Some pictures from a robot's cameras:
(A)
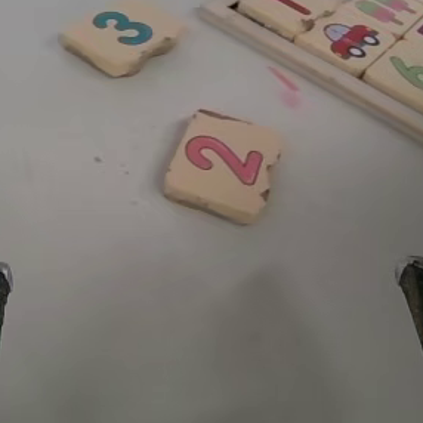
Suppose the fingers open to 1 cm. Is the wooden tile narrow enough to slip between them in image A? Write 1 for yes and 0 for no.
0
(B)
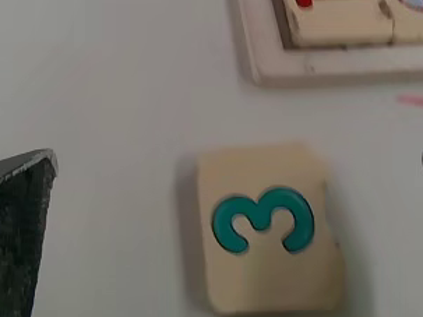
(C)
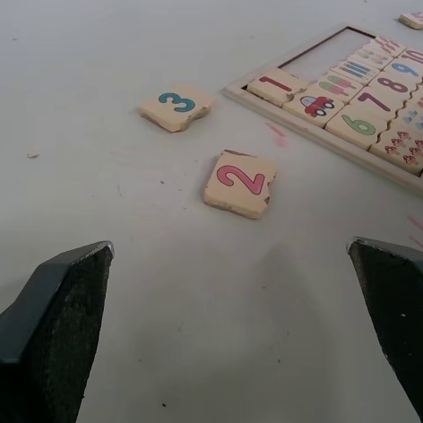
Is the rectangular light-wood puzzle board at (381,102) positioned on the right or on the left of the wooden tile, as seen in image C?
right
